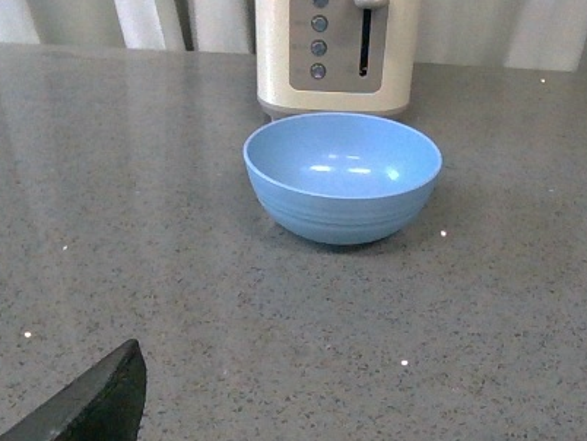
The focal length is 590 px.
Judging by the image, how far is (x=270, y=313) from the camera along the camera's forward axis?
1.134ft

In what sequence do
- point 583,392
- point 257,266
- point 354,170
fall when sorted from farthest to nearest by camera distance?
point 354,170 > point 257,266 > point 583,392

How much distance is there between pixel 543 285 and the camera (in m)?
0.368

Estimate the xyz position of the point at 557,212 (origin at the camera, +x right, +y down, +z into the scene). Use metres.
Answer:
(0.211, -0.006, 0.453)

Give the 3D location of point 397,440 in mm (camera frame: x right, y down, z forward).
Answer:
(48, 101, 261)

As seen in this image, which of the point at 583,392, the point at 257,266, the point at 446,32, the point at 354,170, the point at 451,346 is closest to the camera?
the point at 583,392

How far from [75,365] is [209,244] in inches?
5.15

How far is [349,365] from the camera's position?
0.306m

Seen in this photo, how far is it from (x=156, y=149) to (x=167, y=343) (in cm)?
26.6

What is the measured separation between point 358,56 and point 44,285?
1.103 ft

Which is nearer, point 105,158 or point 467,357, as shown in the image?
point 467,357

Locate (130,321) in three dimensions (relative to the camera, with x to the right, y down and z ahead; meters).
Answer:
(-0.093, 0.059, 0.339)

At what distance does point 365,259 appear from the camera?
39.5cm

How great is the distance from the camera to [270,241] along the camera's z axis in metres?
0.415

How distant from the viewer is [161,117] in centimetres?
61.3

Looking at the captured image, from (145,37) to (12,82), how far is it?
18.3 centimetres

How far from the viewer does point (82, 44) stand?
828 mm

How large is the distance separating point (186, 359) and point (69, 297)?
0.097 meters

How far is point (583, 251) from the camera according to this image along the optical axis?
15.84 inches

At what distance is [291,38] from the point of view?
0.540m

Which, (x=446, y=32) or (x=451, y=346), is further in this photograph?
(x=446, y=32)

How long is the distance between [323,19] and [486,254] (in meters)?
0.263

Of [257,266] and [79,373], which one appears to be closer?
[79,373]
